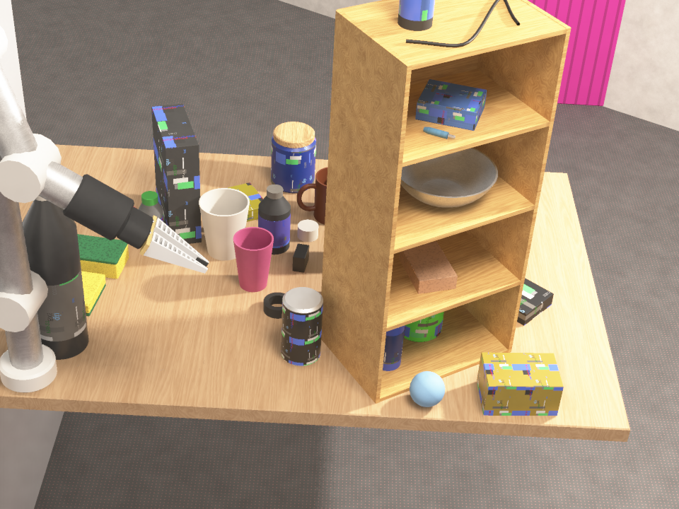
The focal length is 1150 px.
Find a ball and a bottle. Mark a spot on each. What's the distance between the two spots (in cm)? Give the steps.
Ball: pixel (427, 389), depth ≈ 180.0 cm
Bottle: pixel (276, 218), depth ≈ 209.3 cm
Offset in the image plane ≈ 37.7 cm
Depth offset = 209.3 - 180.0 = 29.3 cm
Total distance = √(offset in the image plane² + depth offset²) = √(37.7² + 29.3²) = 47.7 cm
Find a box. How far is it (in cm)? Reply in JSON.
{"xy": [177, 170], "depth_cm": 205.3}
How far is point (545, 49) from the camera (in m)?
1.645
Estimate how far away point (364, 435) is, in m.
2.880
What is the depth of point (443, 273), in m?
1.820
